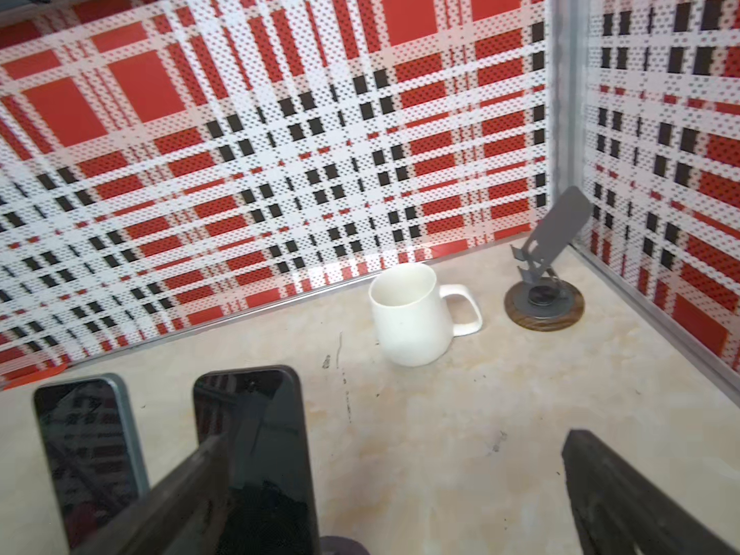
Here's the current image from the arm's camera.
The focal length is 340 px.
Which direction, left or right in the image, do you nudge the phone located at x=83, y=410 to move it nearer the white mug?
Right

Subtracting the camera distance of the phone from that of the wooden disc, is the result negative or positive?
Positive

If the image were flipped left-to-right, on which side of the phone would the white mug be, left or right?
Left

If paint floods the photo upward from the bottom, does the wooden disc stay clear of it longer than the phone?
Yes

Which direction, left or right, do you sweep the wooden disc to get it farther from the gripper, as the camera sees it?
Right

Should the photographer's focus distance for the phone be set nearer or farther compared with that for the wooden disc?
Nearer

